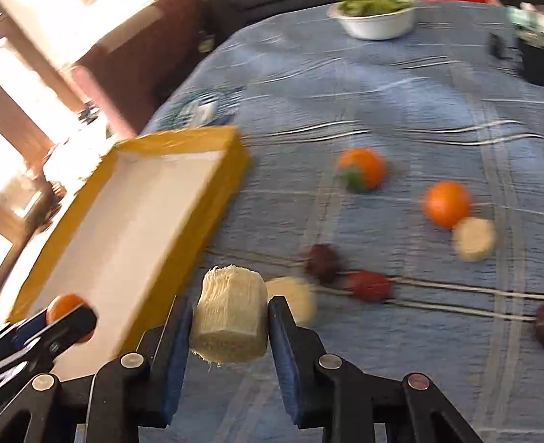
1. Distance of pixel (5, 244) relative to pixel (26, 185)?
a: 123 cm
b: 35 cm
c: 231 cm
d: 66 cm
d: 66 cm
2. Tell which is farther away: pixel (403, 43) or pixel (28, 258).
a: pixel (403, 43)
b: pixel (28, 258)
b: pixel (28, 258)
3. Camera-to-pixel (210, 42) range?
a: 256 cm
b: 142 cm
b: 142 cm
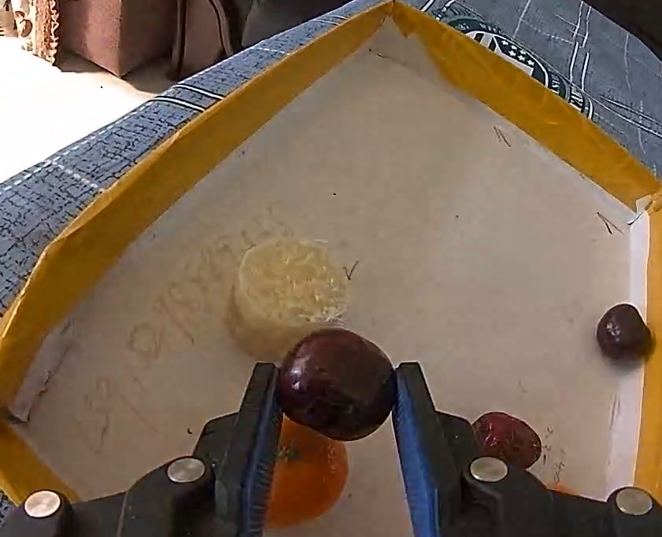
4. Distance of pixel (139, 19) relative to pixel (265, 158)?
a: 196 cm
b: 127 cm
b: 127 cm
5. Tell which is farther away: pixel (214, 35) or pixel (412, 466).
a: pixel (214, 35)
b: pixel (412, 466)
a: pixel (214, 35)
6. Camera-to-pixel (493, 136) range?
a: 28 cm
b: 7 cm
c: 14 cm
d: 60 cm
a: 28 cm
